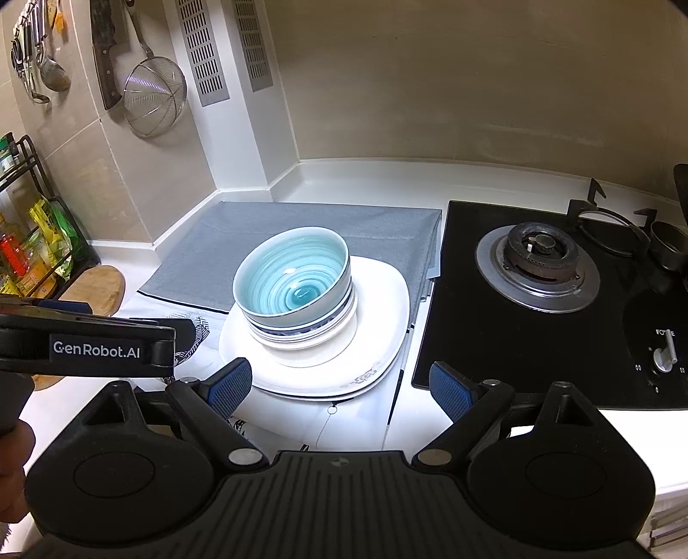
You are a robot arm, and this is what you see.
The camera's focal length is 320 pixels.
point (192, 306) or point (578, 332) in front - point (578, 332)
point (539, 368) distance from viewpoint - 11 in
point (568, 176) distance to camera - 21 in
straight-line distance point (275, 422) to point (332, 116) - 23 in
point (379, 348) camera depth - 12 in
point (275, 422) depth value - 12 in
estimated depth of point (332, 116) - 24 in
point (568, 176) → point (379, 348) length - 23 in
